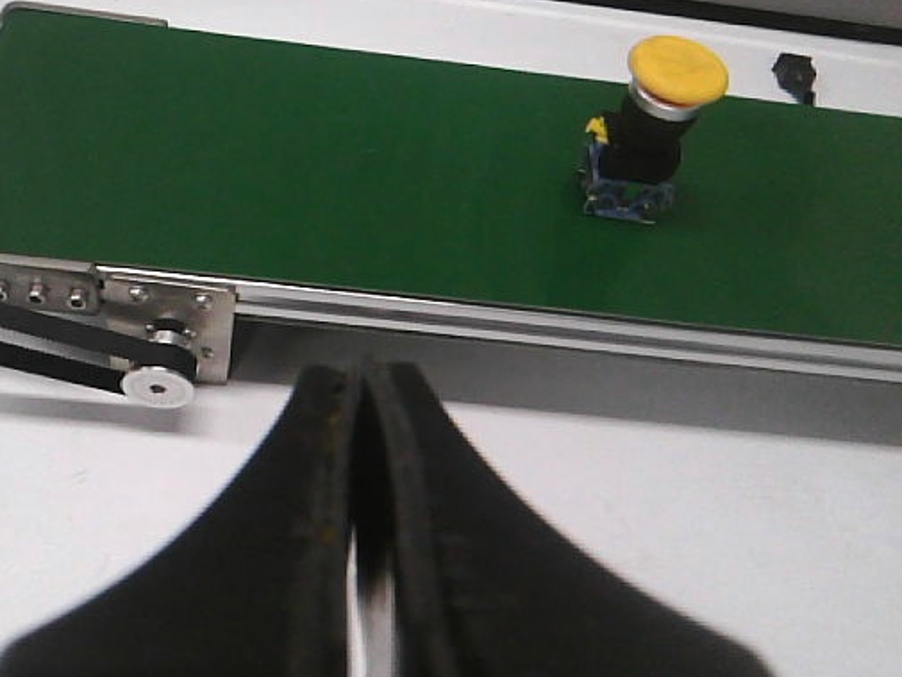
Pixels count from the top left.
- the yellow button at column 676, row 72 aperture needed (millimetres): 36
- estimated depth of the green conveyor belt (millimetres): 370
